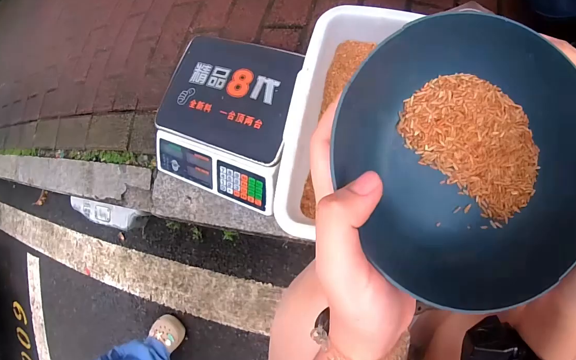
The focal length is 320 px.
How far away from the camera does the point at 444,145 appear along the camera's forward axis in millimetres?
188

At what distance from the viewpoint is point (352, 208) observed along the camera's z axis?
0.13 m

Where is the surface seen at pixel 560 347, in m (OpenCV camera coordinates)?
(0.168, 0.104, 0.125)

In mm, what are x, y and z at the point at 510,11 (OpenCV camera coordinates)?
(509, -466, 586)

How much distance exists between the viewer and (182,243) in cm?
93.5

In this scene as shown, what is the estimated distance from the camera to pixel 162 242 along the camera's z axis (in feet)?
3.14

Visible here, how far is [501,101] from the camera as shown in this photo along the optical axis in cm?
17.2

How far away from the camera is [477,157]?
17.9cm

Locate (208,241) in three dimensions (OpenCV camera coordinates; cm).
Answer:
(-23.6, 16.6, 89.5)

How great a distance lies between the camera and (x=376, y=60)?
0.482 feet

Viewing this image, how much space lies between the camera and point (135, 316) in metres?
0.96

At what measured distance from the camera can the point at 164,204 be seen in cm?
79.7
